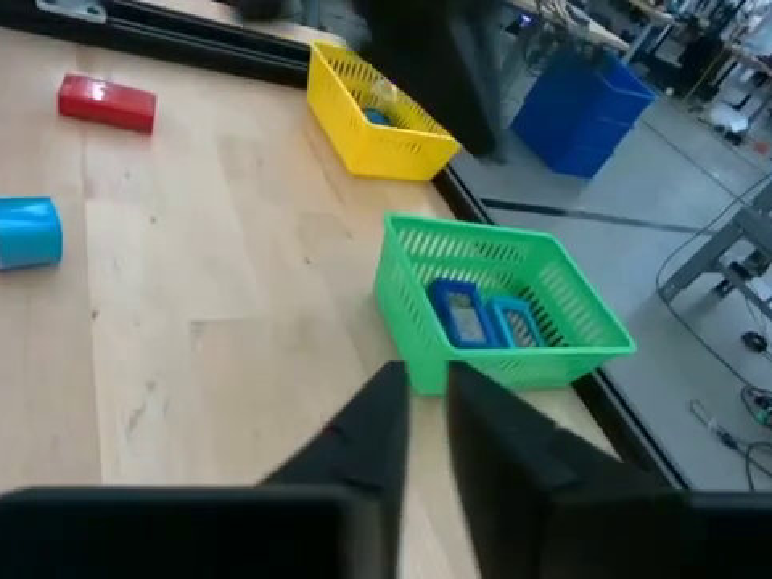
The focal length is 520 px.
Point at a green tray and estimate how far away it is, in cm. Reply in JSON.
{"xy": [517, 262], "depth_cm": 39.8}
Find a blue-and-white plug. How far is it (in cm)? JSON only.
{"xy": [12, 230], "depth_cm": 24.6}
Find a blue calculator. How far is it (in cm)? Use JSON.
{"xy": [455, 298], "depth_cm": 36.5}
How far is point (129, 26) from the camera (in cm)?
45.0
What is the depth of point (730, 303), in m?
2.646
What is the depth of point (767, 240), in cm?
201.7
